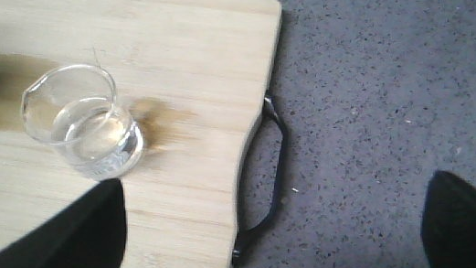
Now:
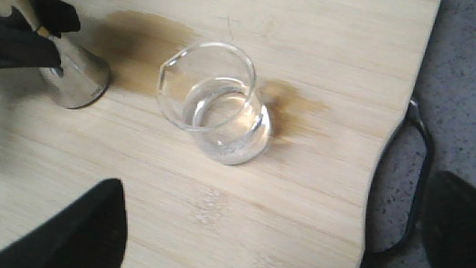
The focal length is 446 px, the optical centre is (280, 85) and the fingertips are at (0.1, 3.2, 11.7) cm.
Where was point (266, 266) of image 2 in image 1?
[150, 263]
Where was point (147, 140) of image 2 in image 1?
[21, 173]
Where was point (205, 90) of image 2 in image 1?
[74, 114]
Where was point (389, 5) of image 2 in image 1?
[239, 21]
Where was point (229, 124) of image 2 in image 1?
[99, 140]
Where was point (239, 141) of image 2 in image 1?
[112, 155]
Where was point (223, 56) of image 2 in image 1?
[84, 77]
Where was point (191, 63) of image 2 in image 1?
[53, 88]
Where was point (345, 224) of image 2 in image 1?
[219, 210]
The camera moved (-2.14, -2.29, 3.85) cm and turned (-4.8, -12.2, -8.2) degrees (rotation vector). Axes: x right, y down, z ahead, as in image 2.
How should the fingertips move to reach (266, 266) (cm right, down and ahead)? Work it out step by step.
In image 1: (150, 263)
Lens distortion: small
With the camera's turn undone = (150, 263) rotated by (4.8, 12.2, 8.2) degrees = (231, 202)
Parallax in y = 202 - 266 = -64 px
Pixels from centre = 202 - 85 = 117 px
Depth = (focal length · move down - pixels from centre · move ahead) / parallax = (446 · (-2.29) - 117 · 3.85) / (-64) = (-1021.34 - 450.45) / (-64) = -1471.79 / (-64) = 23.0 cm
Right of the camera = (x - centre x) · depth / focal length = (266 - 280) · 23.0 / 446 = -0.7 cm
Down from the camera = (y - centre y) · depth / focal length = (266 - 85) · 23.0 / 446 = 9.3 cm
Offset = (right, down, depth) - fingertips = (-0.7, 9.3, 23.0) - (0.1, 3.2, 11.7) = (-0.8, 6.1, 11.3) cm
Between the fingers? no
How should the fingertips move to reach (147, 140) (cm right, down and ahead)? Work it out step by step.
In image 1: (21, 173)
Lens distortion: small
With the camera's turn undone = (21, 173) rotated by (4.8, 12.2, 8.2) degrees = (131, 101)
Parallax in y = 101 - 140 = -39 px
Pixels from centre = 101 - 85 = 16 px
Depth = (focal length · move down - pixels from centre · move ahead) / parallax = (446 · (-2.29) - 16 · 3.85) / (-39) = (-1021.34 - 61.6) / (-39) = -1082.94 / (-39) = 27.8 cm
Right of the camera = (x - centre x) · depth / focal length = (147 - 280) · 27.8 / 446 = -8.3 cm
Down from the camera = (y - centre y) · depth / focal length = (140 - 85) · 27.8 / 446 = 3.4 cm
Offset = (right, down, depth) - fingertips = (-8.3, 3.4, 27.8) - (0.1, 3.2, 11.7) = (-8.4, 0.2, 16.1) cm
Between the fingers? no
